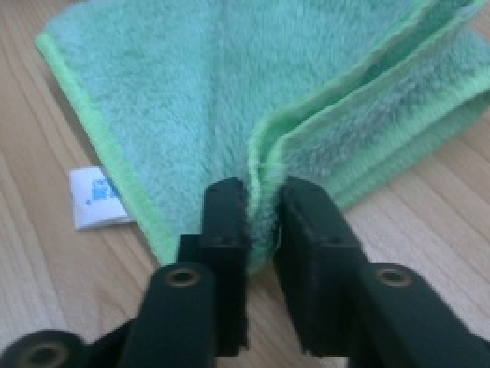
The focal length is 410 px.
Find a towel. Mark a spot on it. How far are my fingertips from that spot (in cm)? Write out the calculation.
Where the fingertips would meet: at (257, 212), depth ≈ 11.2 cm
Towel: at (255, 71), depth ≈ 12.3 cm
Ahead = object depth - fingertip depth = 12.3 - 11.2 = 1.1 cm
Right of the fingertips ≈ 0.0 cm
Down from the fingertips ≈ -4.2 cm
Straight-line distance = √(ahead² + right² + down²) = √(1.1² + 0.0² + (-4.2)²) = 4.3 cm
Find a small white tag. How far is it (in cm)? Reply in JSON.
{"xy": [98, 210], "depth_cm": 13.7}
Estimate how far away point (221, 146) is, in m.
0.115
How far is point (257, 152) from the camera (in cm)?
9.8
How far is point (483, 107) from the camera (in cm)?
11.3
